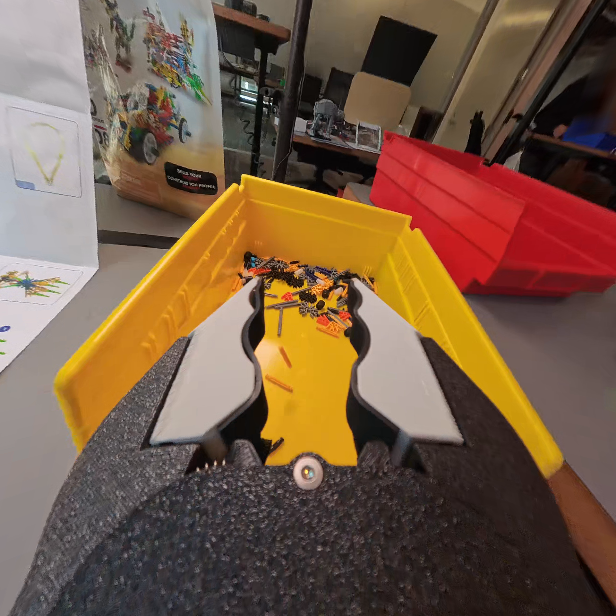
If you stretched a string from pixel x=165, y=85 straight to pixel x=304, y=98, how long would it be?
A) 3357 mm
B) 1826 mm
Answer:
A) 3357 mm
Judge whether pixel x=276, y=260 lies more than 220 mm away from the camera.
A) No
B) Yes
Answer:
B) Yes
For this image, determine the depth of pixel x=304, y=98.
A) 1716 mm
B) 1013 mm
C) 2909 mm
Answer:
C) 2909 mm
